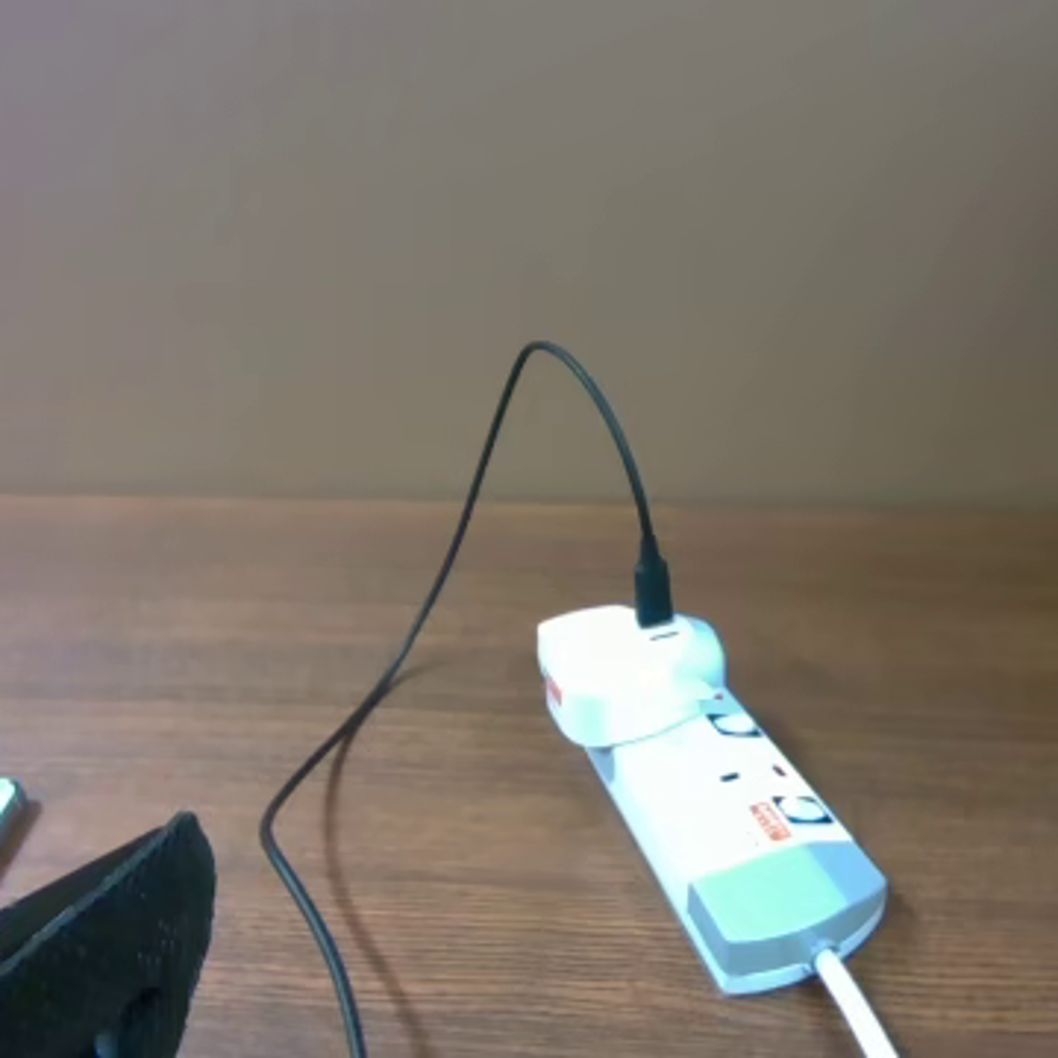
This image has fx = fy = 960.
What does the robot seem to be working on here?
It seems to be a task of plugging in or unplugging a charging cable or adapter at a power strip.
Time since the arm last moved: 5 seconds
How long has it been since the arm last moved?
5 seconds
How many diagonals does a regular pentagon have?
A regular pentagon has five diagonals.
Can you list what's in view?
I can see a power strip with a plug-in adapter, a black cable, a wood-grain surface, a plain wall, a dark gripper part and the edge of a small object at the left.
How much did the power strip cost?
The photo can't tell me that.
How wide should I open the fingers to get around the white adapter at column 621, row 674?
About 2.5 inches across.
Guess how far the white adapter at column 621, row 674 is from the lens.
Roughly 14.2 inches.
